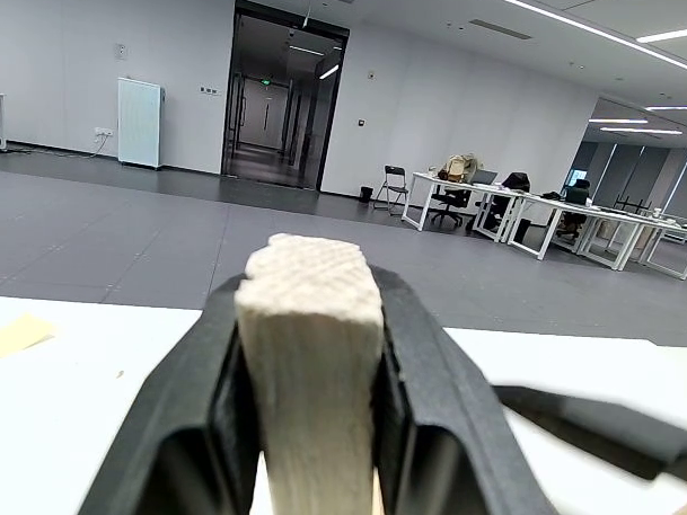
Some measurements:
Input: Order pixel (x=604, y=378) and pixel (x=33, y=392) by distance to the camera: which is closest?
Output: Pixel (x=33, y=392).
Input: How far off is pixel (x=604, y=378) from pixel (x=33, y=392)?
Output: 64.9 cm.
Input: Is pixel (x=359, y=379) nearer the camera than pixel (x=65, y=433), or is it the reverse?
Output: Pixel (x=359, y=379).
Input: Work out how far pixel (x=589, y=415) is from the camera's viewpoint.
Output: 17.9 cm.
